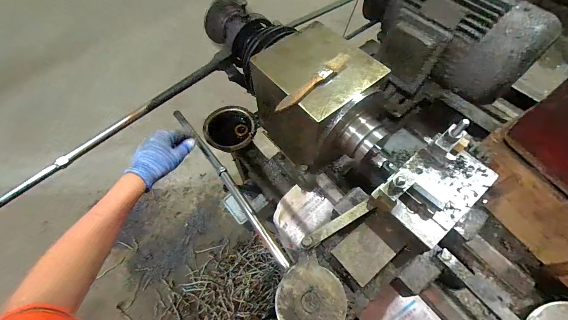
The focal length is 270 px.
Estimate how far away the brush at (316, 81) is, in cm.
39.6
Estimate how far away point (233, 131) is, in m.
0.641
